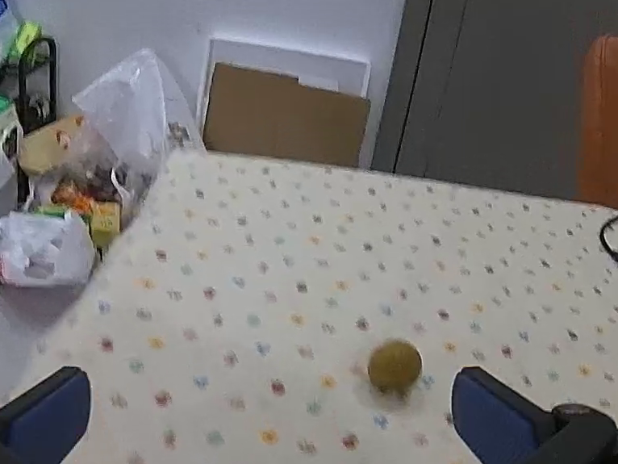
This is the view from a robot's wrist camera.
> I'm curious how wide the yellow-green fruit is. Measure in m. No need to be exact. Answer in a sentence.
To grasp the yellow-green fruit, the gripper must open about 0.03 m.
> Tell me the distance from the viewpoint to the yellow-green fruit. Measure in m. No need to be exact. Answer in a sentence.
The yellow-green fruit sits 0.29 m from the camera.
